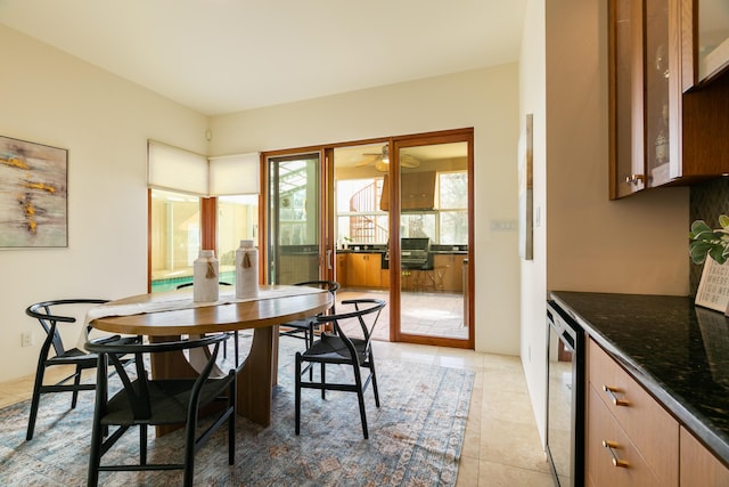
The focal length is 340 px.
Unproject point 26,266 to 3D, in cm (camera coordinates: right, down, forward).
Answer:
(-287, 19, 286)

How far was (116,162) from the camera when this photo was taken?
139 inches

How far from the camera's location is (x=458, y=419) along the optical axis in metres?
2.14

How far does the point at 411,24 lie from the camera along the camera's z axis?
2.75 meters

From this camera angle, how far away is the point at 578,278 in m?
1.69

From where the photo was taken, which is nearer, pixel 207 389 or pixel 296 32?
pixel 207 389

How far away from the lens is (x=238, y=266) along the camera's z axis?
2217mm

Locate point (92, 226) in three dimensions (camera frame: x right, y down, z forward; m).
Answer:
(-2.69, -0.17, 3.33)

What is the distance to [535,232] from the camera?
2.12 meters

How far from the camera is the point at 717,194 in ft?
4.46

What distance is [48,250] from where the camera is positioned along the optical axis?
118 inches

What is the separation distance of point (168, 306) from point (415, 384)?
6.06 feet

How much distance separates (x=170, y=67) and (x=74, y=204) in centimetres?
162

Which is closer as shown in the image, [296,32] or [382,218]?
[296,32]

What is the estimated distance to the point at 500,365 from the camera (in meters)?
3.07

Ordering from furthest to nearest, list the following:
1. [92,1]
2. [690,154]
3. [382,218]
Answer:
1. [382,218]
2. [92,1]
3. [690,154]

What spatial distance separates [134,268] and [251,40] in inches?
106

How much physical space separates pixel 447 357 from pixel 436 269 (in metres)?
1.10

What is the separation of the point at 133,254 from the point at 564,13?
4293mm

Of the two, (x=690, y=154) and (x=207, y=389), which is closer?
(x=690, y=154)

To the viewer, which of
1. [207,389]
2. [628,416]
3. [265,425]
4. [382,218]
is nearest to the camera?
[628,416]

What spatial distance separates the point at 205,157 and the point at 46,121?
5.81ft

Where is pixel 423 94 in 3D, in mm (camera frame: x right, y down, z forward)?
(636, -1617, 3643)
